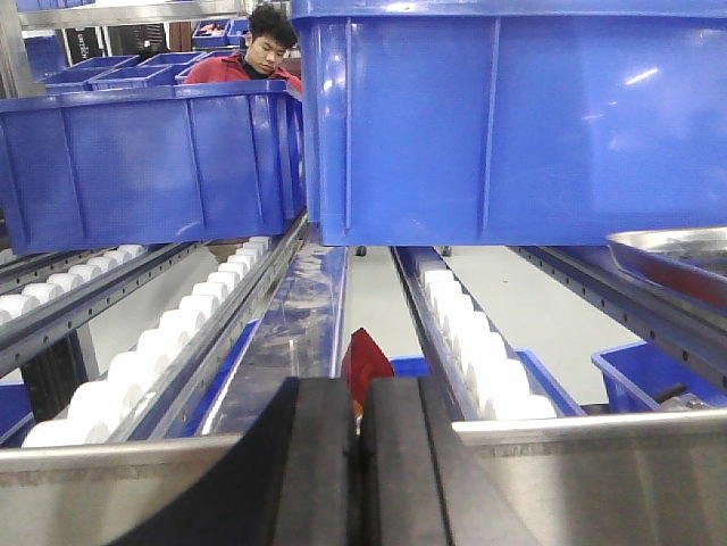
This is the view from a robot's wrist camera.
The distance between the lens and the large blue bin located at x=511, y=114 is 40.6 centimeters.
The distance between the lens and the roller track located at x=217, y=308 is 41.1 centimeters.
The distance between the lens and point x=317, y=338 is 29.9 centimeters.
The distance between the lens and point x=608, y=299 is 39.4 centimeters.
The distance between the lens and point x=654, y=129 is 41.2 centimeters.
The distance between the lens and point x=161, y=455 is 16.6 centimeters.
